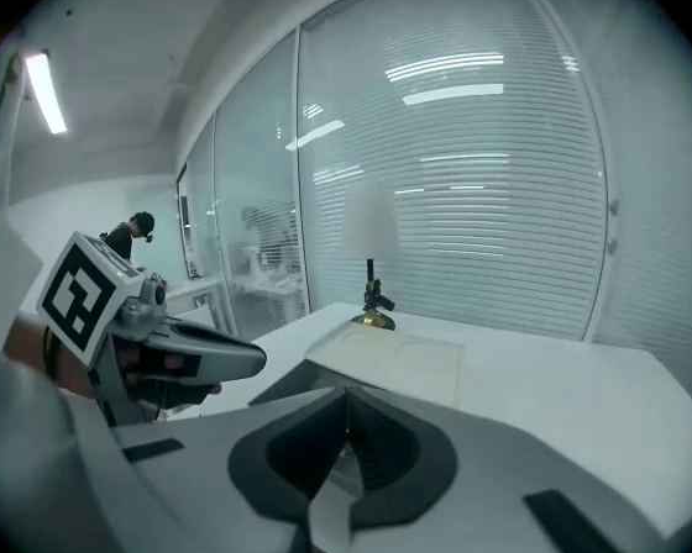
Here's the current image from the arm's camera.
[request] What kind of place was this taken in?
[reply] An indoor room with glass partitions
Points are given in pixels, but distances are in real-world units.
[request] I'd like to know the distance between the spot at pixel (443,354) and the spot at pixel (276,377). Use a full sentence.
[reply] Measured point to point, the spot at pixel (443,354) and the spot at pixel (276,377) are 331mm apart.
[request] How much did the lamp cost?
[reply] The photo can't tell me what the lamp cost.
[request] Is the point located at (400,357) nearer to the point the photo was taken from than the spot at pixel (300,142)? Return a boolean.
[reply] true
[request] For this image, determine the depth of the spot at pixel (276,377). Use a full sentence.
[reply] The depth at the spot at pixel (276,377) is 347mm.
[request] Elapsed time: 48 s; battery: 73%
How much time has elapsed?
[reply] 48 s
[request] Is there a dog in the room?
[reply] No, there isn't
